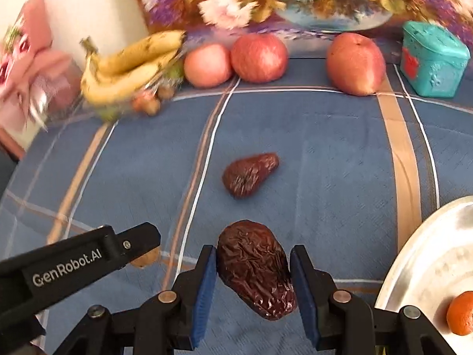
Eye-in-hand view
Edge to edge, how wide is the wrinkled dark date?
35 millimeters
Estimate how far from the lens the teal box is.
190 millimeters
Determine whether the blue plaid cloth or the wrinkled dark date is closer to the camera.
the wrinkled dark date
